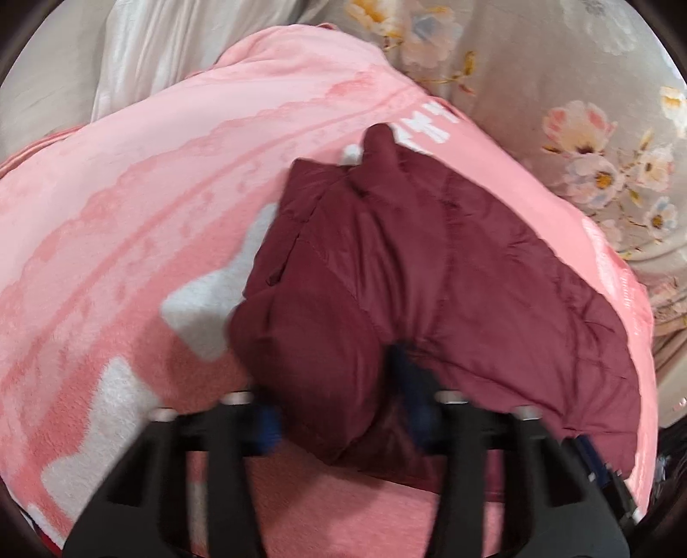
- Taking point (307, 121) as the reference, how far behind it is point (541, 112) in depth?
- Around 9.8 centimetres deeper.
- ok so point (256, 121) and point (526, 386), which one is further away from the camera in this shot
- That's point (256, 121).
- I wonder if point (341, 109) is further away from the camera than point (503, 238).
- Yes.
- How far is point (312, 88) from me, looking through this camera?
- Roughly 36.1 centimetres from the viewpoint.
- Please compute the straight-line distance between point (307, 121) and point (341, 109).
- Around 10.1 centimetres, point to point.
